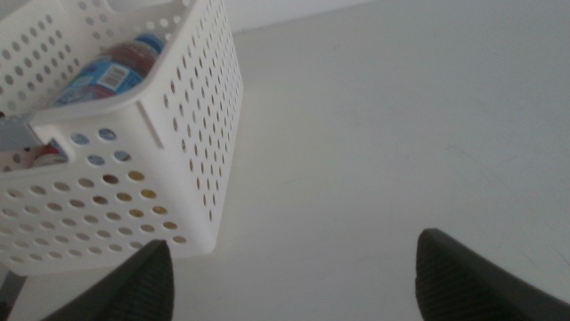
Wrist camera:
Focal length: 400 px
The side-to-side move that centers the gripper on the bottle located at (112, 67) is 14 centimetres to the left.
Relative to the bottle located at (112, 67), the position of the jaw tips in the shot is lower.
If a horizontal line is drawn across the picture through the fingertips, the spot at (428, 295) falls below it.
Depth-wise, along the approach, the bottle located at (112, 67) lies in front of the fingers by 23 centimetres.
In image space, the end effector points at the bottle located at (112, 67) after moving up.
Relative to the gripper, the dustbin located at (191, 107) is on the left.
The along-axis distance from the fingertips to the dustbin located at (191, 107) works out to 16 centimetres.
